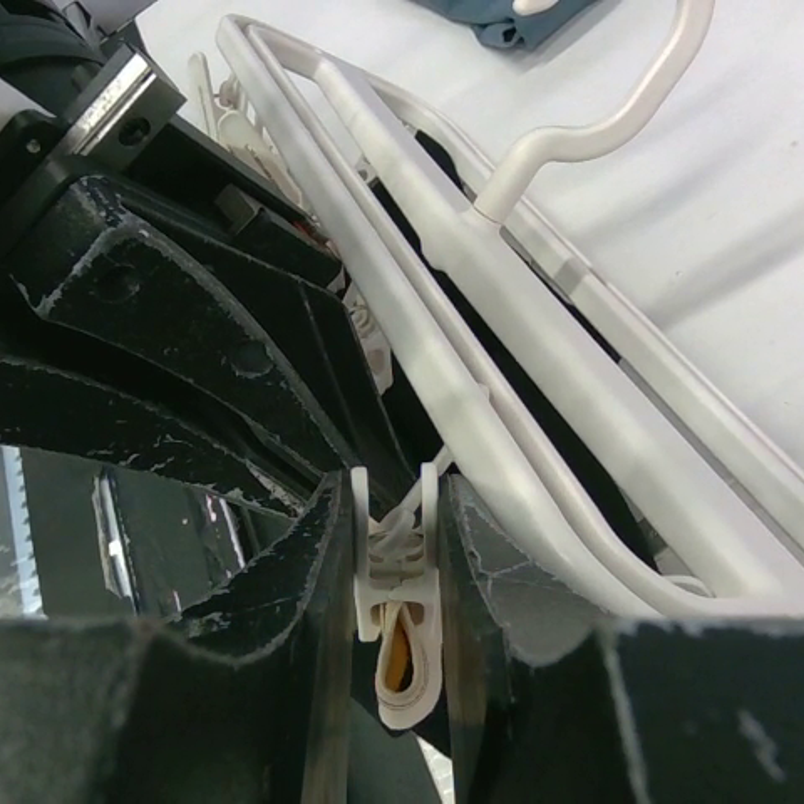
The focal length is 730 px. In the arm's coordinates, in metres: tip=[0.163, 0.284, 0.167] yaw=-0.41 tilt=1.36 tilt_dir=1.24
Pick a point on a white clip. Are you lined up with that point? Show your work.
White clip: pixel (396, 568)
Where the gripper would land if lowered straight down: (408, 495)
Offset right in the picture ≈ -0.003 m
Offset up in the picture ≈ -0.015 m
Picture right, in the arm's axes = (cos(yaw), sin(yaw)) = (cos(-0.41), sin(-0.41)) = (0.917, -0.399)
Picture up, in the arm's axes = (-sin(yaw), cos(yaw)) = (0.399, 0.917)
Move = offset right × picture right + offset up × picture up = -0.003 × (0.917, -0.399) + (-0.015) × (0.399, 0.917) = (-0.009, -0.013) m
Goal = tip + move = (0.163, 0.284) + (-0.009, -0.013) = (0.154, 0.271) m
Distance to move = √((-0.009)² + (-0.013)²) = 0.016 m
Lined up (within 0.02 m)? 0.016 < 0.02, so yes
